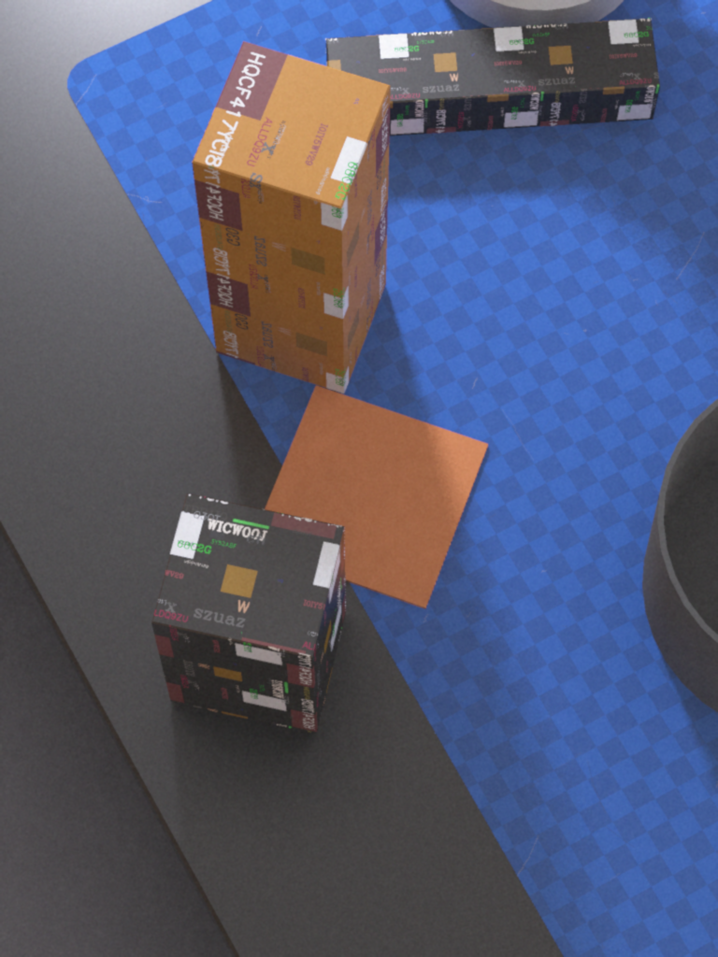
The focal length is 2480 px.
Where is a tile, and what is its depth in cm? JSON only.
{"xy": [380, 490], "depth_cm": 132.1}
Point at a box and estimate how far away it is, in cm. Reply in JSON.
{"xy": [294, 214], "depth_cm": 116.8}
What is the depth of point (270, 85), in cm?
117.0
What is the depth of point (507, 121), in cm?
139.7
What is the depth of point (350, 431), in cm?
133.3
